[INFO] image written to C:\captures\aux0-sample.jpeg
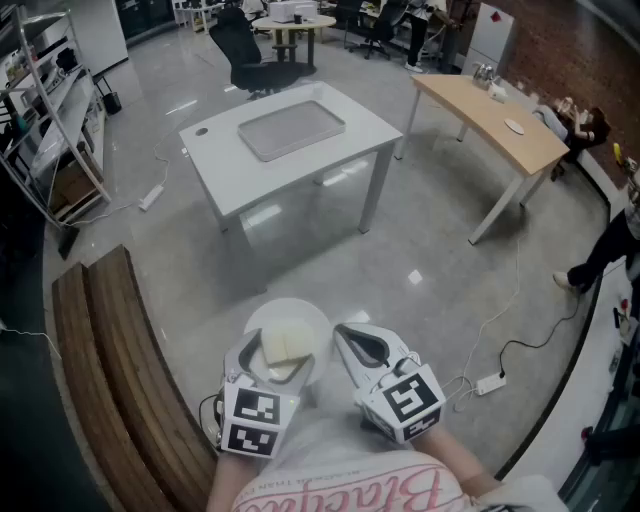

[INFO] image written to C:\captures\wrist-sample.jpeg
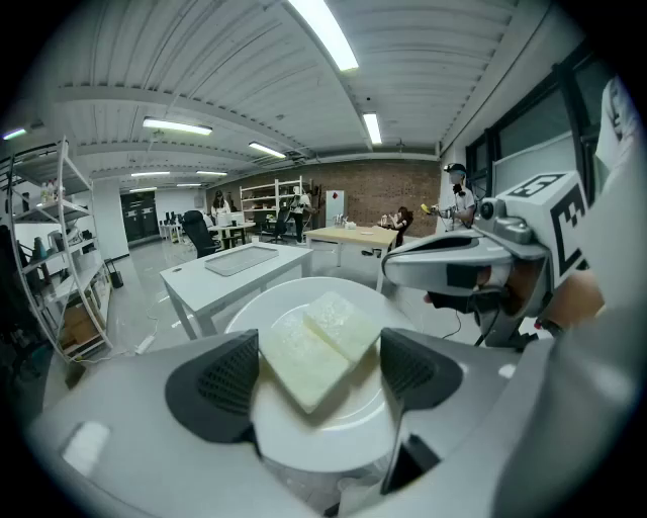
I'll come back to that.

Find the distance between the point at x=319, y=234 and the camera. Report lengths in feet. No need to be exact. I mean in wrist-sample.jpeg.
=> 5
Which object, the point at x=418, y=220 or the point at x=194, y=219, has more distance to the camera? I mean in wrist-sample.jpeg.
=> point at x=418, y=220
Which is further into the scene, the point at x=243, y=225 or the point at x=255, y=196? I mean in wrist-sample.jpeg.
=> point at x=255, y=196
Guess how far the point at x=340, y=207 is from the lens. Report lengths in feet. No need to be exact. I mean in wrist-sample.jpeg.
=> 11
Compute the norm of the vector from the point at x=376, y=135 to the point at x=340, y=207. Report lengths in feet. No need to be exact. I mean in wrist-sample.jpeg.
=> 6
